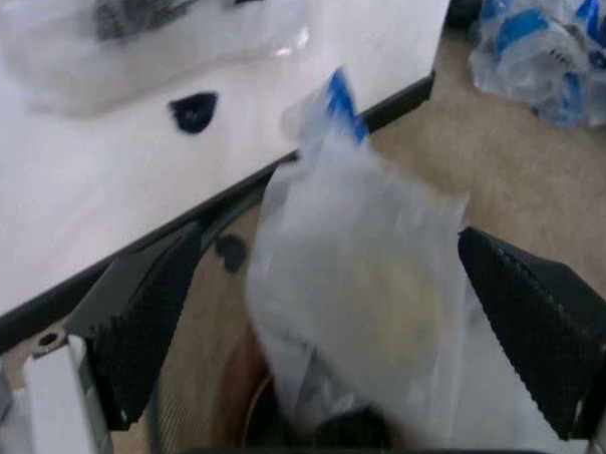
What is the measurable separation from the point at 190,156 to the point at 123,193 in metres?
0.097

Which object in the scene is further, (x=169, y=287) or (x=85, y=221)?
(x=85, y=221)

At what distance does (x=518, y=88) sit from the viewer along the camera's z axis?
74.0 centimetres

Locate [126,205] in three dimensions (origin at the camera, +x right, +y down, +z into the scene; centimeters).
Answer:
(-24.9, -2.2, 45.9)

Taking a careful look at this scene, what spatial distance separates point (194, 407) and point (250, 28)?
38.3 centimetres

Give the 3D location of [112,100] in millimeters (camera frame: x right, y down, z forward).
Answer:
(-216, -108, 368)

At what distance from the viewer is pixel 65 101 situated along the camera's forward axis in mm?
344

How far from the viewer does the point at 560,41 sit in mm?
655

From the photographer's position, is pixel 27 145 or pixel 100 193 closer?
pixel 27 145

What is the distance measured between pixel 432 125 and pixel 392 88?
0.396ft

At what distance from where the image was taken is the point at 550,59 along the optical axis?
0.681m

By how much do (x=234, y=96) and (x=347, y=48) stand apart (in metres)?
0.205

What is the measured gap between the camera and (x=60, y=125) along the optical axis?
0.358 m

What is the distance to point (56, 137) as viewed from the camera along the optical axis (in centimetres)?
36.1

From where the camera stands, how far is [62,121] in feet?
1.172

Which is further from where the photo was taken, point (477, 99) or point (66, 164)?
point (477, 99)

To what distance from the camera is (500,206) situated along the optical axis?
0.608 m

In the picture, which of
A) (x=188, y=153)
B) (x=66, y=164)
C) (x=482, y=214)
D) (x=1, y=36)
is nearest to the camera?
(x=1, y=36)

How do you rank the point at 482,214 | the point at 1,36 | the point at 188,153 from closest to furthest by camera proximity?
the point at 1,36 < the point at 188,153 < the point at 482,214

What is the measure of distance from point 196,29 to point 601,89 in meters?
0.771

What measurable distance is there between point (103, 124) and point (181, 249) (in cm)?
35.3

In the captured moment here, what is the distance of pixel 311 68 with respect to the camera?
0.520 metres

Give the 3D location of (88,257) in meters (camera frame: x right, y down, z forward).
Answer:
(-0.310, 0.033, 0.467)
